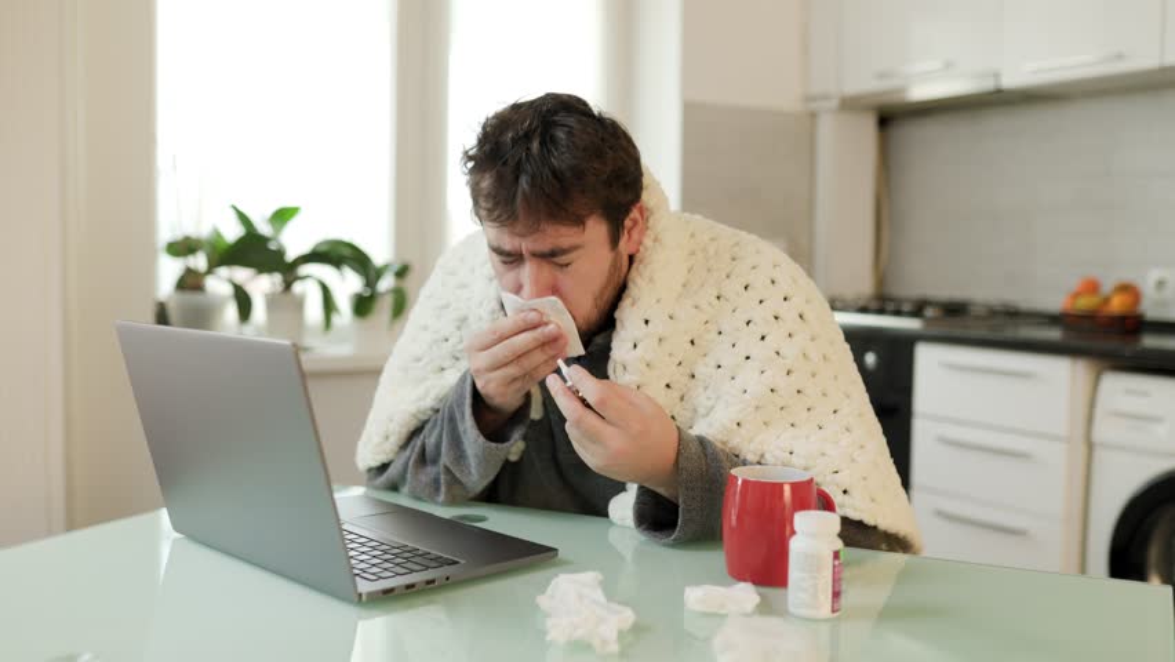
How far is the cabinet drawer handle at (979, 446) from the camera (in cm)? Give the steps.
Endpoints: (937, 439), (1033, 456)
Actual size ≈ 25.0 cm
Size in the image = √((1033 − 937)² + (456 − 439)²) = 97 px
Focal length ≈ 1120 px
Depth = focal length × actual size / size in the image = 1120 × 25.0 / 97 = 288.7 cm
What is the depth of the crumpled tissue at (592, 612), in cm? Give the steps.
Endpoints: (541, 612), (634, 612)
Actual size ≈ 8.0 cm
Size in the image = 634 − 541 = 93 px
Depth = focal length × actual size / size in the image = 1120 × 8.0 / 93 = 96.3 cm
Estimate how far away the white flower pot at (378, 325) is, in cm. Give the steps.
Endpoints: (382, 295), (382, 354)
Actual size ≈ 17.1 cm
Size in the image = 354 − 295 = 59 px
Depth = focal length × actual size / size in the image = 1120 × 17.1 / 59 = 324.6 cm
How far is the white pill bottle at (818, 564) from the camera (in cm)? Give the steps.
Endpoints: (817, 510), (813, 619)
Actual size ≈ 9.8 cm
Size in the image = √((817 − 813)² + (619 − 510)²) = 109 px
Depth = focal length × actual size / size in the image = 1120 × 9.8 / 109 = 100.7 cm
